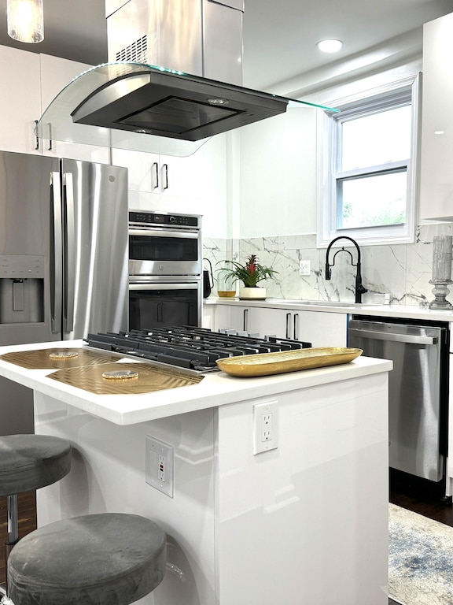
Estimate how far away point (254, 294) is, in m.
4.352
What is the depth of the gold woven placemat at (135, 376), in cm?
140.9
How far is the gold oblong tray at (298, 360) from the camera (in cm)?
152.3
